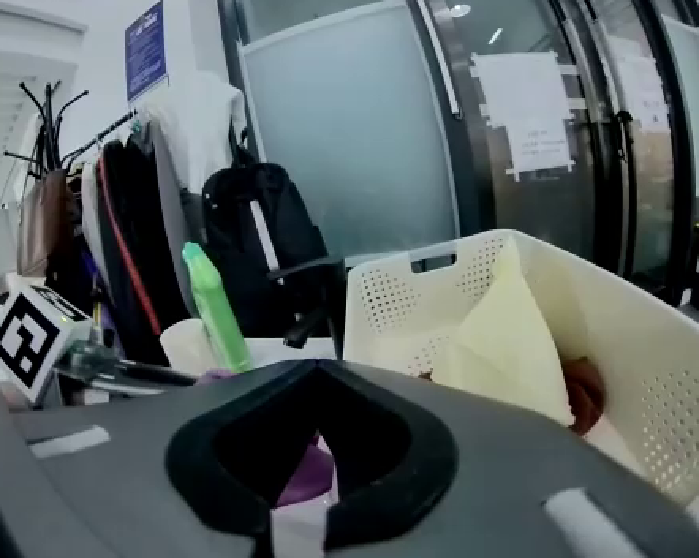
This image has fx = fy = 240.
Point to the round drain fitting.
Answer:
not in this picture
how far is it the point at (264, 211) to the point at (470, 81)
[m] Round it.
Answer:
1.02 m
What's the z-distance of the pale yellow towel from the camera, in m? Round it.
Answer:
0.21 m
